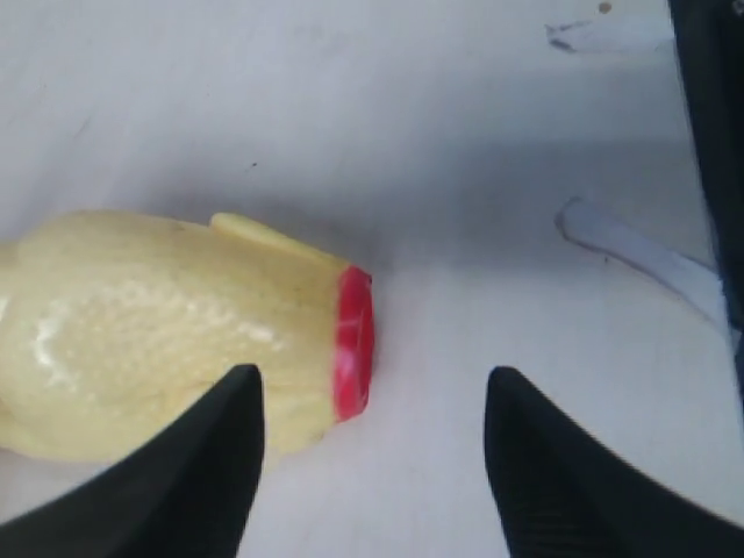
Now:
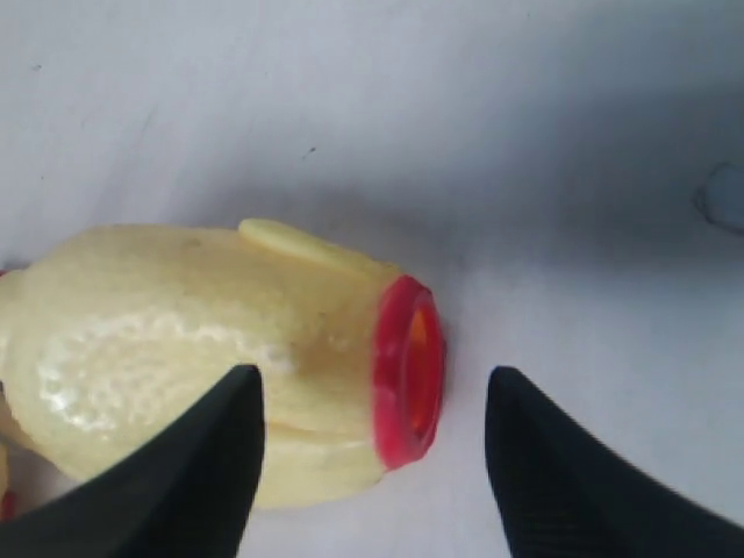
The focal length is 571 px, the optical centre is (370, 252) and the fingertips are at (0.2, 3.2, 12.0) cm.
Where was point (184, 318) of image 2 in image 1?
[181, 288]
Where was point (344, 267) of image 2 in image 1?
[307, 255]
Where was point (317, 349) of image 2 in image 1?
[293, 315]
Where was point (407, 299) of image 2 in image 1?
[359, 282]
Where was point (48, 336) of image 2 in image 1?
[49, 299]
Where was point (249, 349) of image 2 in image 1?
[237, 316]
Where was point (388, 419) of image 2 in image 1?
[345, 377]
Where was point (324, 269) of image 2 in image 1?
[291, 255]
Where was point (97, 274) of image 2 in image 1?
[96, 247]
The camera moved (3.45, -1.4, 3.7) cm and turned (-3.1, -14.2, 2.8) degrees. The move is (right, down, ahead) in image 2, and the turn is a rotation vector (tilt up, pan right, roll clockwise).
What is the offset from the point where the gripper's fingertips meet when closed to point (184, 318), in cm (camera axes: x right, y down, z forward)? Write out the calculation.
Same point in image 1: (181, 288)
Lens distortion: small
With the camera's turn undone = (181, 288) rotated by (3.1, 14.2, -2.8) degrees = (330, 261)
Disparity in x = 330 - 184 = 146 px
Pixels from centre = 330 - 370 = -40 px
Depth = (focal length · move right - pixels from centre · move ahead) / disparity = (571 · 3.45 - (-40) · 3.7) / 146 = (1969.95 - (-148)) / 146 = 2117.95 / 146 = 14.5 cm
Right of the camera = (x - centre x) · depth / focal length = (184 - 370) · 14.5 / 571 = -4.7 cm
Down from the camera = (y - centre y) · depth / focal length = (318 - 252) · 14.5 / 571 = 1.7 cm
Offset = (right, down, depth) - fingertips = (-4.7, 1.7, 14.5) - (0.2, 3.2, 12.0) = (-4.9, -1.5, 2.5) cm
Would closing now pinch that exact spot? no
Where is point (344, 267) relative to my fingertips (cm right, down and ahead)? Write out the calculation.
Same point in image 1: (307, 255)
Lens distortion: small
With the camera's turn undone = (307, 255) rotated by (3.1, 14.2, -2.8) degrees = (449, 223)
Disparity in x = 449 - 344 = 105 px
Pixels from centre = 449 - 370 = 79 px
Depth = (focal length · move right - pixels from centre · move ahead) / disparity = (571 · 3.45 - 79 · 3.7) / 105 = (1969.95 - 292.3) / 105 = 1677.65 / 105 = 16.0 cm
Right of the camera = (x - centre x) · depth / focal length = (344 - 370) · 16.0 / 571 = -0.7 cm
Down from the camera = (y - centre y) · depth / focal length = (267 - 252) · 16.0 / 571 = 0.4 cm
Offset = (right, down, depth) - fingertips = (-0.7, 0.4, 16.0) - (0.2, 3.2, 12.0) = (-0.9, -2.8, 4.0) cm
Would closing now pinch that exact spot? no
